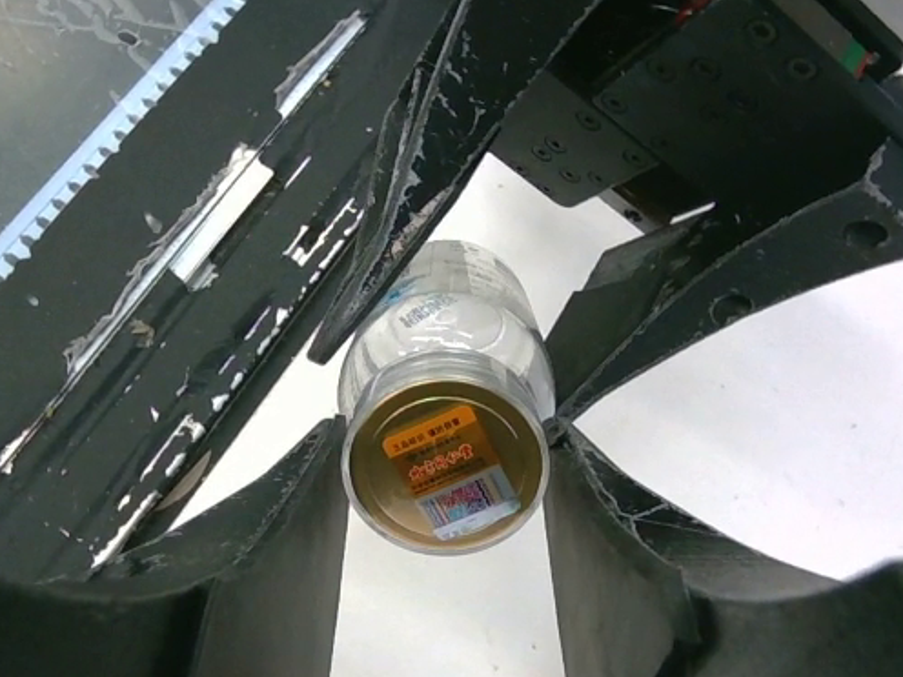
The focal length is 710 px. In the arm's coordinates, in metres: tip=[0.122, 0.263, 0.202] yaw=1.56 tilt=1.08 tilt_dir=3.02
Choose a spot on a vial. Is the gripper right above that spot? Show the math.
Vial: pixel (446, 381)
Spot straight below the gripper: (366, 460)
Offset right in the picture ~ -0.005 m, ignoring height (the point only appears right of the landing spot because of the viewpoint)
Offset up in the picture ~ 0.008 m
Picture right, in the arm's axes = (cos(yaw), sin(yaw)) = (cos(1.56), sin(1.56)) = (0.011, 1.000)
Picture up, in the arm's axes = (-sin(yaw), cos(yaw)) = (-1.000, 0.011)
Move = offset right * picture right + offset up * picture up = -0.005 * (0.011, 1.000) + 0.008 * (-1.000, 0.011) = (-0.008, -0.005) m
New position = tip + move = (0.122, 0.263) + (-0.008, -0.005) = (0.114, 0.258) m
Distance to move = sqrt((-0.008)**2 + (-0.005)**2) = 0.009 m
Lined up (within 0.02 m)? 0.009 < 0.02, so yes
